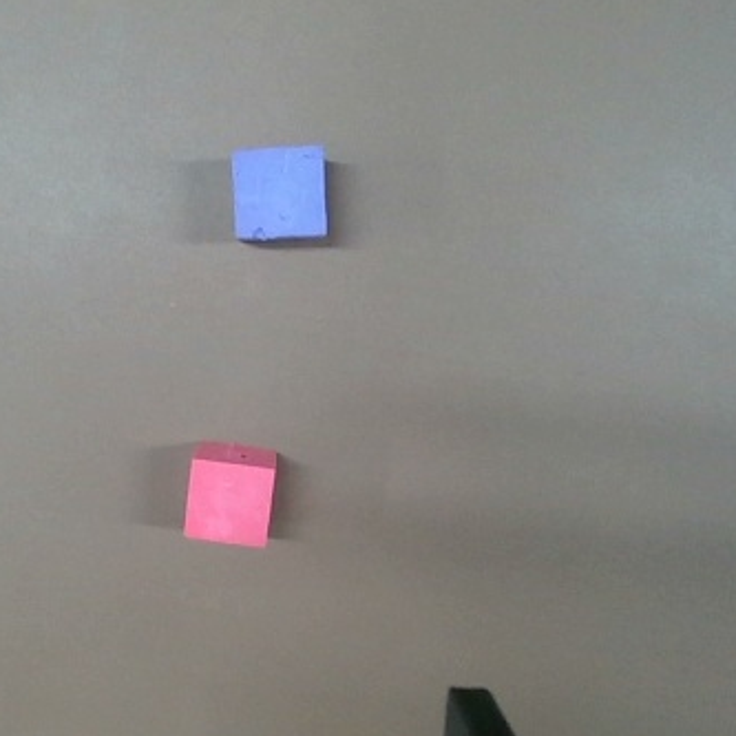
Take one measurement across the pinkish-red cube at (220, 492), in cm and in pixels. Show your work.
Actual span ≈ 6.3 cm
Edges: (186, 489), (274, 499)
Span in the image = √((274 − 186)² + (499 − 489)²) = 89 px
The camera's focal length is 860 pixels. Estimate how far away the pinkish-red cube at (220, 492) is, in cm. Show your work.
Distance = focal length × actual span ÷ span in the image = 860 × 6.3 ÷ 89 = 60.9 cm
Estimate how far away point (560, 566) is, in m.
0.670
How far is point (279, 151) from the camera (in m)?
0.572
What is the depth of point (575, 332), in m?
0.642
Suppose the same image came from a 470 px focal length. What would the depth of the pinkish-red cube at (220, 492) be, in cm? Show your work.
Distance = focal length × actual span ÷ span in the image = 470 × 6.3 ÷ 89 = 33.3 cm
